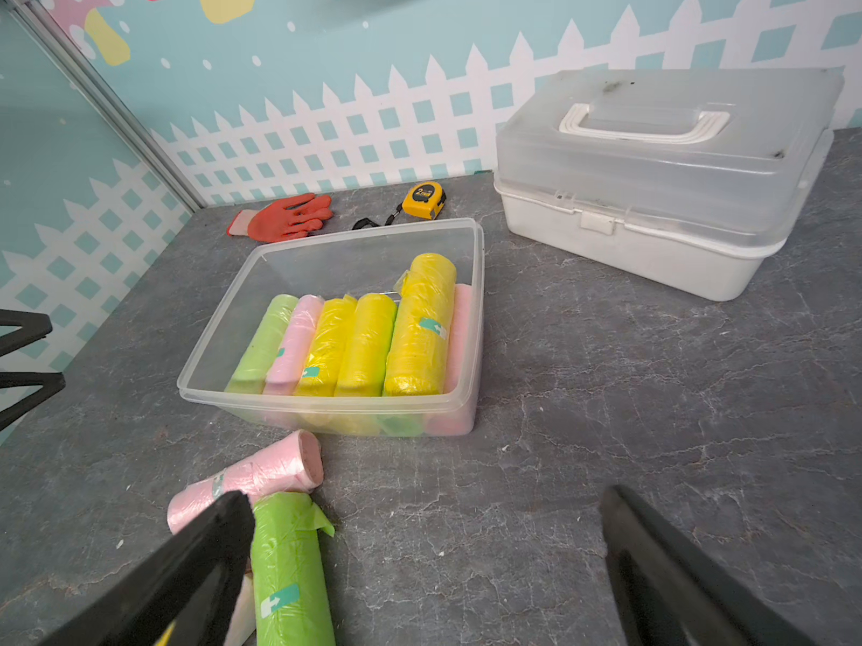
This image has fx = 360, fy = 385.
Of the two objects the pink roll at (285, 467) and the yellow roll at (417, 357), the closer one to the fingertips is the yellow roll.
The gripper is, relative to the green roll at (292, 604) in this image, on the right.
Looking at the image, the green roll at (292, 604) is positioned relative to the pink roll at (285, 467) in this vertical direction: down.
